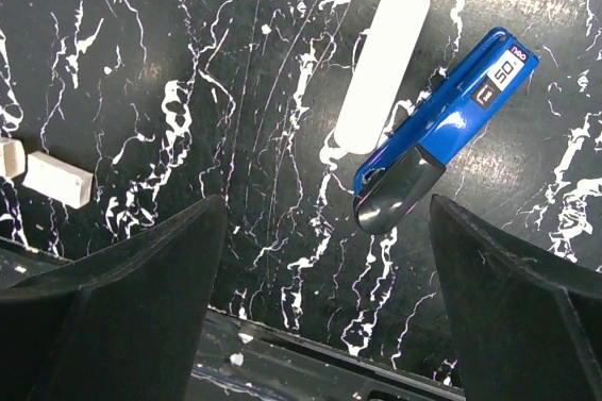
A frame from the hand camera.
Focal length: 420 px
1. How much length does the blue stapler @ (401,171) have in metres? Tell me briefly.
Looks like 0.140 meters.
